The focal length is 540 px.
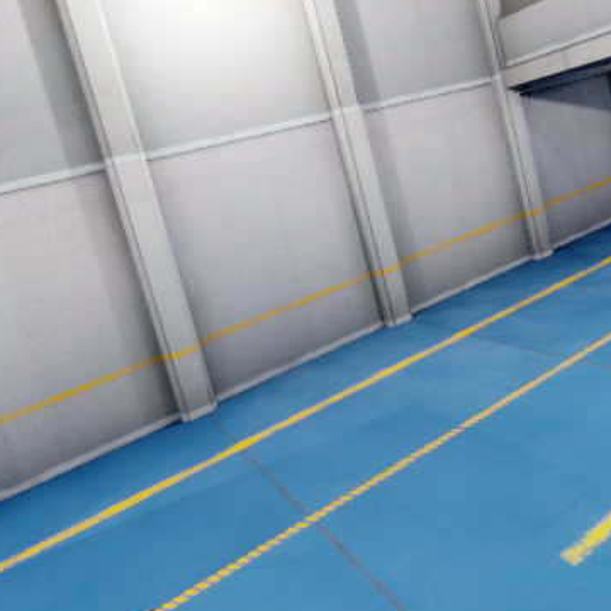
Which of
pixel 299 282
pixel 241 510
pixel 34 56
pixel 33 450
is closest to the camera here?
pixel 241 510

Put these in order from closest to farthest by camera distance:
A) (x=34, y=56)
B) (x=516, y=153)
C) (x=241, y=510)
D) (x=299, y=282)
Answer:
(x=241, y=510) → (x=34, y=56) → (x=299, y=282) → (x=516, y=153)

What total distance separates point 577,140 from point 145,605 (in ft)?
40.7

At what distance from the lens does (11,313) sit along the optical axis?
25.1 ft

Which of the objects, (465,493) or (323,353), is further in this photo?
(323,353)

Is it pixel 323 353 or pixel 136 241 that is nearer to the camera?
pixel 136 241

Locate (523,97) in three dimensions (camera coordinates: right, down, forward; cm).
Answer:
(488, -465, 1142)

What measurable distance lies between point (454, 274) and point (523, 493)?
6.38 m

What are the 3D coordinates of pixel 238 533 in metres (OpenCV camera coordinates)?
(-0.65, 2.19, 5.84)

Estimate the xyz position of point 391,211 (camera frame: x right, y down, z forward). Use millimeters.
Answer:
(1650, -1842, 10203)

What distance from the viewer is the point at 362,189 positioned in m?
9.59

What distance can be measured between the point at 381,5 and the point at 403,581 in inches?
365

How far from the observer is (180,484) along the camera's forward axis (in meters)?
7.05

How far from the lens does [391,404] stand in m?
7.47

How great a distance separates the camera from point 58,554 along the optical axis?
6392mm

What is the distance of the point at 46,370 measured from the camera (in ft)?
26.1

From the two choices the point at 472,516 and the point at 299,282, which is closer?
the point at 472,516

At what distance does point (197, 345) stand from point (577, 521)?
5.65 metres

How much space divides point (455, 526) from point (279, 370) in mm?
4892

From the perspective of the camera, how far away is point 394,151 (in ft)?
33.1

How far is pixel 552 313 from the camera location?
349 inches

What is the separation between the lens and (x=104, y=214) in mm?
7965

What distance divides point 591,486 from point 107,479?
5.79 m
